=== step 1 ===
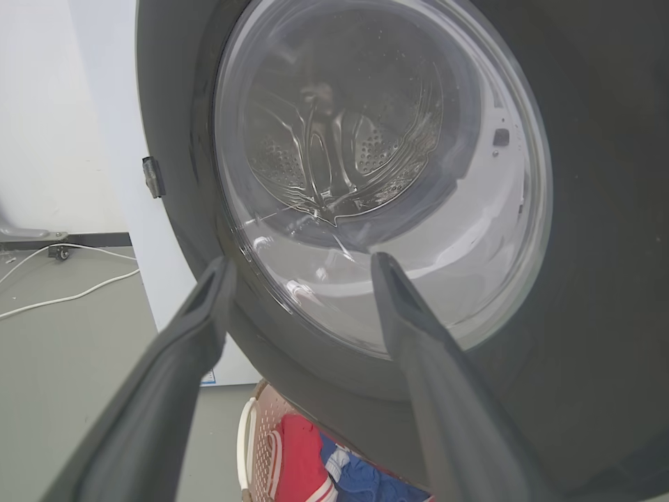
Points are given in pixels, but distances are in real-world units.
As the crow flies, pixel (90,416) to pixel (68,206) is 28.5 inches.
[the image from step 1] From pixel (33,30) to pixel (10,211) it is 22.2 inches.
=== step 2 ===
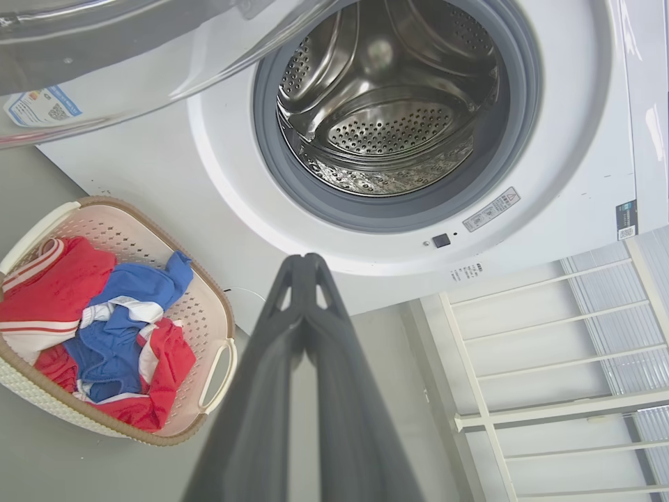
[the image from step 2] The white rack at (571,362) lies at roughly 58.5 inches from the camera.
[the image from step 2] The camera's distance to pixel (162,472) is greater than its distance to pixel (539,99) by 5.4 inches.
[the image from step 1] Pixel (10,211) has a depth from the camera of 39.2 inches.
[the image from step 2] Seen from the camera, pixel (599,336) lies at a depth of 59.0 inches.
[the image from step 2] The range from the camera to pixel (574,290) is 64.2 inches.
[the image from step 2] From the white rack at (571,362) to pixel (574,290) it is 13.6 inches.
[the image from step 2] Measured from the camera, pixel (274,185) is 19.9 inches away.
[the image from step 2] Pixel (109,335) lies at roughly 17.5 inches from the camera.
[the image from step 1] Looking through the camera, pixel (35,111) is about 33.5 inches away.
